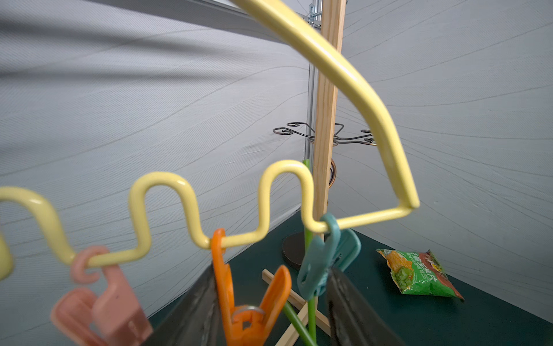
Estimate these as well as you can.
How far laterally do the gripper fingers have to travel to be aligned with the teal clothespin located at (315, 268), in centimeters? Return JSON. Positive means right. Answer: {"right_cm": 2.0}
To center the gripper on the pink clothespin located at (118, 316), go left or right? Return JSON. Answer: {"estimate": "left"}
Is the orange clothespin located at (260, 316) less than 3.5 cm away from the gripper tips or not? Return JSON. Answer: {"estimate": true}
